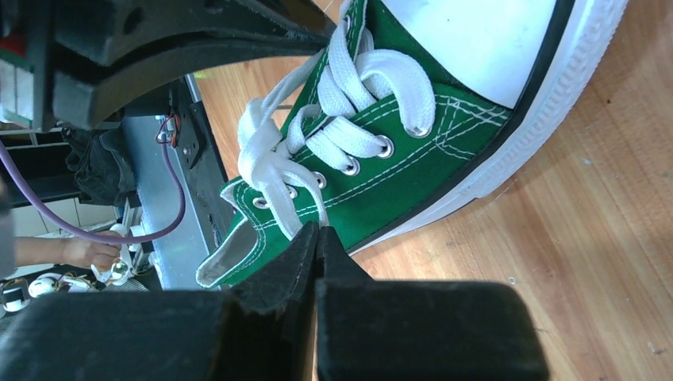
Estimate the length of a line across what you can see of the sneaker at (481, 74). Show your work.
True size: about 12.7 cm
Opposite edges: (239, 170), (617, 22)
Size in the image = sqrt((617 - 239)^2 + (170 - 22)^2) = 406 px
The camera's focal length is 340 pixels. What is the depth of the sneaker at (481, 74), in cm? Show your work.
Distance = focal length * true size / size in the image = 340 * 12.7 / 406 = 10.6 cm
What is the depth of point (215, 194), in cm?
39.5
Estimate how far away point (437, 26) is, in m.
0.10
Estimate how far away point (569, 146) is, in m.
0.12
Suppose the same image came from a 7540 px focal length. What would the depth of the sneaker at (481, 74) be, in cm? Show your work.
Distance = focal length * true size / size in the image = 7540 * 12.7 / 406 = 235.9 cm
